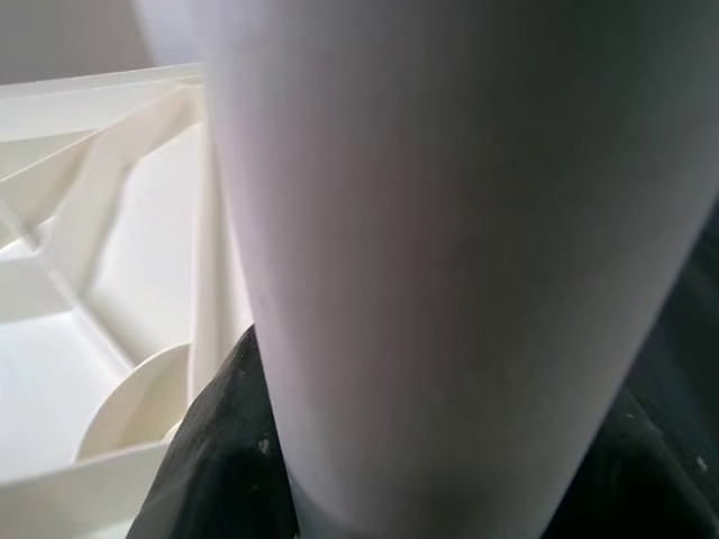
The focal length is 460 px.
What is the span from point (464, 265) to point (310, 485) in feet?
0.121

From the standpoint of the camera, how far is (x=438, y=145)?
0.152 feet

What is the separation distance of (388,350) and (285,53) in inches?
1.45

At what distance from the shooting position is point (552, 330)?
6.0cm

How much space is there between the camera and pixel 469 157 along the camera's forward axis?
47 millimetres

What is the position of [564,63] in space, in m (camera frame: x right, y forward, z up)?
(0.019, 0.043, 0.019)

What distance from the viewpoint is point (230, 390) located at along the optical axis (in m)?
0.065

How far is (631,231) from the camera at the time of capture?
65 millimetres

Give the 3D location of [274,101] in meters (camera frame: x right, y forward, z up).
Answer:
(-0.010, 0.052, 0.018)

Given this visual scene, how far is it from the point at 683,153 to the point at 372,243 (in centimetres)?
3.8

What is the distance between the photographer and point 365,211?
5.1 cm

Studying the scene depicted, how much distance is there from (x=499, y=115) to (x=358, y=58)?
15 millimetres

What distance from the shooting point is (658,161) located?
52mm

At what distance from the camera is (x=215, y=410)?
0.206 ft

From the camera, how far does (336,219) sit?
0.175 feet

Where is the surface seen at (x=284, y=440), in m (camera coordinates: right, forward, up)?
(-0.010, 0.063, -0.025)
